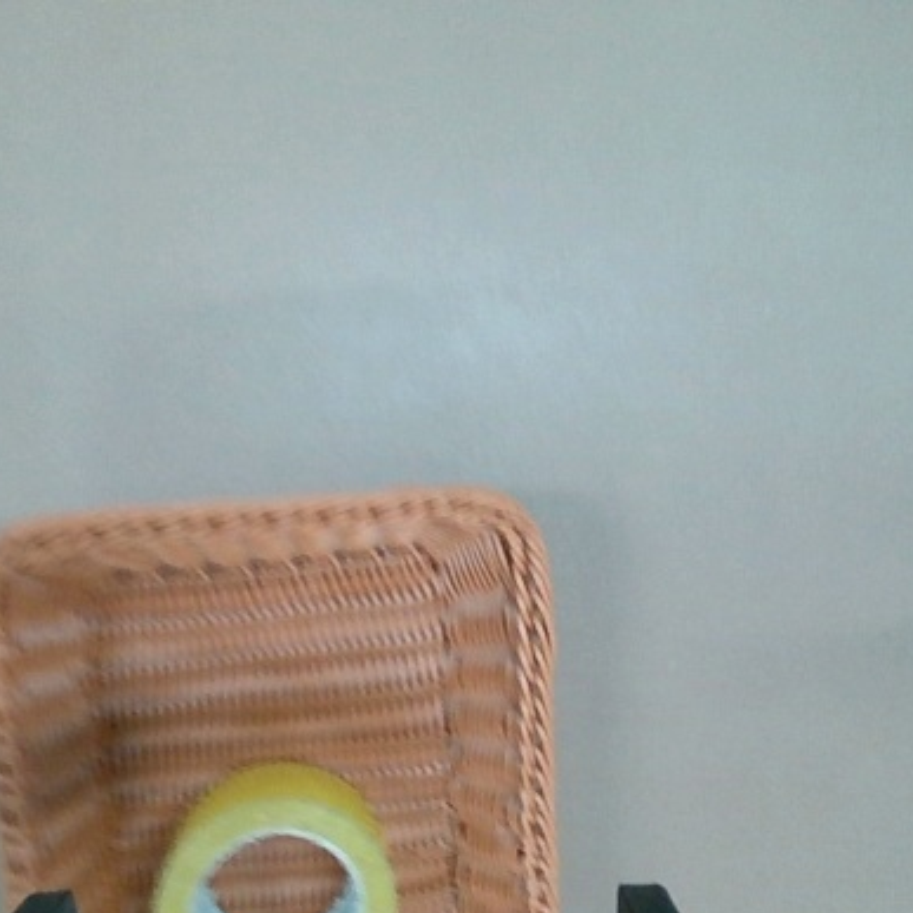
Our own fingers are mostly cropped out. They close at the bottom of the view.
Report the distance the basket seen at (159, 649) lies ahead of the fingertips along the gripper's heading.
~27.2 centimeters.
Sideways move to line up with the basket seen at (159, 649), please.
Left by 10.6 centimeters.
